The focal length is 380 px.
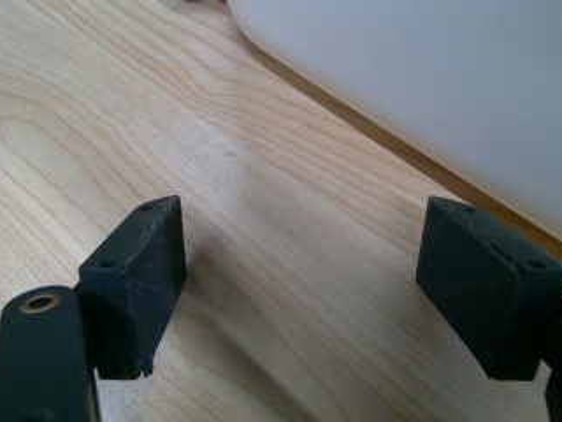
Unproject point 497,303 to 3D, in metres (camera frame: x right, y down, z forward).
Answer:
(0.037, 0.016, 0.066)

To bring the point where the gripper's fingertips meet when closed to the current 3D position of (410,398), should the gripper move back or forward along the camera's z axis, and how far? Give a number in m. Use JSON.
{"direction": "back", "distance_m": 0.021}

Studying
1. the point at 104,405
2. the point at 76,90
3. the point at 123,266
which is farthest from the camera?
the point at 76,90

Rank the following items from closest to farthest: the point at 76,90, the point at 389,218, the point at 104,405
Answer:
the point at 104,405 < the point at 389,218 < the point at 76,90

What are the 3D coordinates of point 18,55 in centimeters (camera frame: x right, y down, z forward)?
(-10.2, -6.1, 14.5)

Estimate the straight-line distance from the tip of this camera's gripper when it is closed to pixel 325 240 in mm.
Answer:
7

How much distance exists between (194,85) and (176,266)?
7.6cm

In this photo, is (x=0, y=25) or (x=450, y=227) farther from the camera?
(x=0, y=25)

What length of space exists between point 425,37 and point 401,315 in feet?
0.22

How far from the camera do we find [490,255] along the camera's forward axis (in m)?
0.07

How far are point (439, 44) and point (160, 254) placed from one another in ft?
0.25

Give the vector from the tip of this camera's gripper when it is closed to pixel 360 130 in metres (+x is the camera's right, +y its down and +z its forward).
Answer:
(0.021, -0.034, 0.018)

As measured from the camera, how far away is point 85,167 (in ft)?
0.40

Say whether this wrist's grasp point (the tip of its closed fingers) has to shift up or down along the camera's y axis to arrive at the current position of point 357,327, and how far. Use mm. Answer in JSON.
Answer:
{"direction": "down", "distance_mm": 24}

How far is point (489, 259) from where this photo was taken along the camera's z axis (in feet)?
0.23

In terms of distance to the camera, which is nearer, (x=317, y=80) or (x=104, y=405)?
(x=104, y=405)

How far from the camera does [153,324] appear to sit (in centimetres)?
7.6

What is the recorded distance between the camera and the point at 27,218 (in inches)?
4.38

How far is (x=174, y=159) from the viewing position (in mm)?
123

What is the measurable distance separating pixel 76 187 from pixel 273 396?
0.09m

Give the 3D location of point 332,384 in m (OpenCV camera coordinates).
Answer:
(0.012, 0.042, 0.092)

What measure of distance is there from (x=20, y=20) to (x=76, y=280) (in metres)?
0.12

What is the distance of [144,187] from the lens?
0.12 meters

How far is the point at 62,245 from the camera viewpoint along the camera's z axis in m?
0.11

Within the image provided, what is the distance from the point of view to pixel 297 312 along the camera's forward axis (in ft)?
0.33

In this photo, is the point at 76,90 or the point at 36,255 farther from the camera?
the point at 76,90

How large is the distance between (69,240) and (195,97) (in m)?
0.06
